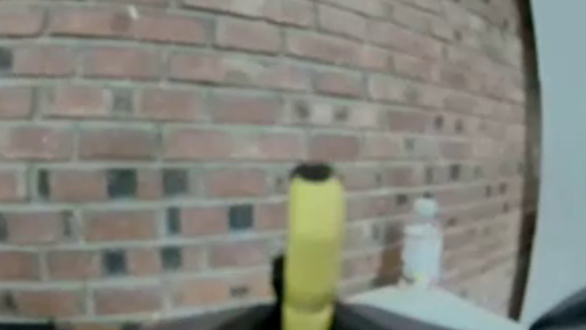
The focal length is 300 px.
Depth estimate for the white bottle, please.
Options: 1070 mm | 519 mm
519 mm
